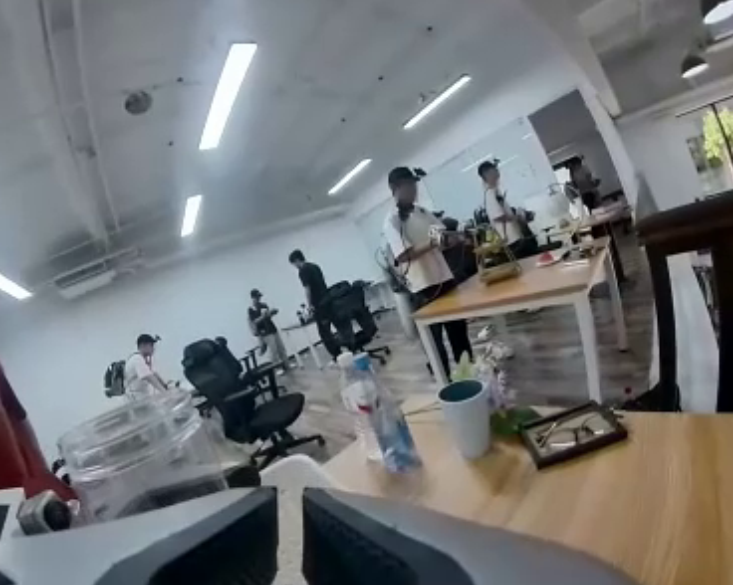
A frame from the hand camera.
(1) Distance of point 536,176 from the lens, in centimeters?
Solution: 426.4 centimeters
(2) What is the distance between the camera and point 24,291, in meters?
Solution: 2.354 meters
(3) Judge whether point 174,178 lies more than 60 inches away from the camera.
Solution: yes
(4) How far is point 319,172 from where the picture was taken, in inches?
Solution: 229.8 inches
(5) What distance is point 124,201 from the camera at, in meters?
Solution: 3.409 meters
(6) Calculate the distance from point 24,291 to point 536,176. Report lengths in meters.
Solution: 7.210 meters
